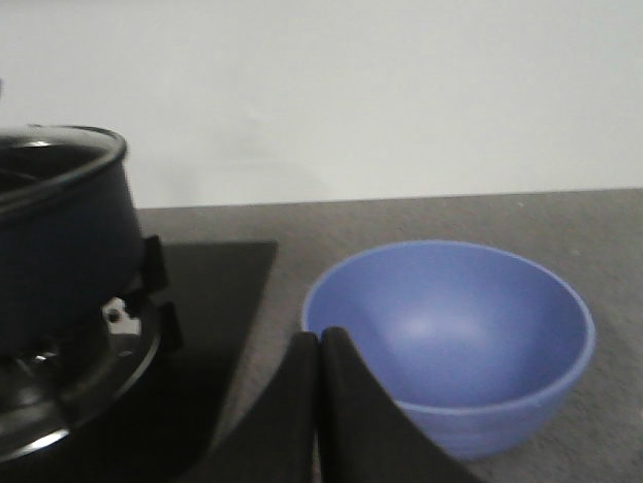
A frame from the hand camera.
(1) What's the distance to the surface at x=455, y=134 from the camera position, in millimetres?
Solution: 570 mm.
(2) What's the distance to the surface at x=400, y=136 from the camera position, in millimetres?
Solution: 571 mm.
(3) What's the distance to the surface at x=222, y=450 from the camera position, in millimetres?
Solution: 70 mm.
(4) What's the distance to the surface at x=204, y=166 from the camera position, in millimetres?
Solution: 585 mm.
(5) What's the distance to the surface at x=175, y=123 from the camera position, in millimetres?
Solution: 561 mm.
